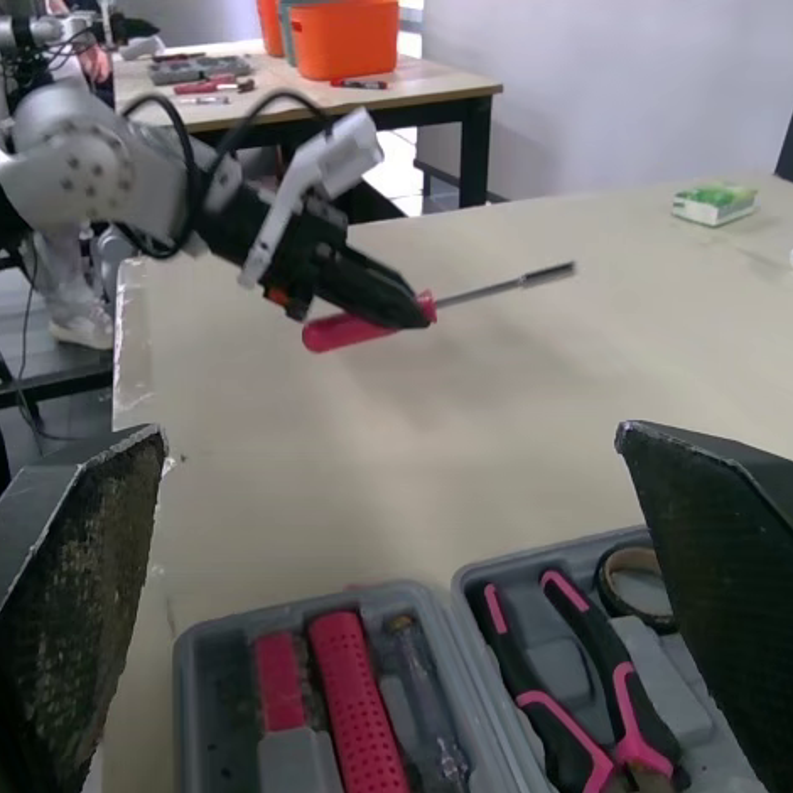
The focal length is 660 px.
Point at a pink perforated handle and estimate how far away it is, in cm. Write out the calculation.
Location: (372, 768)
Opposite edges: (332, 720), (383, 708)
Size in pixels = √((383 − 332)² + (720 − 708)²) = 52 px
Physical size ≈ 2.0 cm
Depth = focal length × physical size / size in pixels = 660 × 2.0 / 52 = 25.4 cm
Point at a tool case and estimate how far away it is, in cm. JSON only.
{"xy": [218, 712], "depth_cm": 26.4}
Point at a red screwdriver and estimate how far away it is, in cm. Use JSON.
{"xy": [331, 333], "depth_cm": 42.5}
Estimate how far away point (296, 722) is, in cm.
24.9
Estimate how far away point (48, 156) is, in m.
0.32
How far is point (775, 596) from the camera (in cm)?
6.7
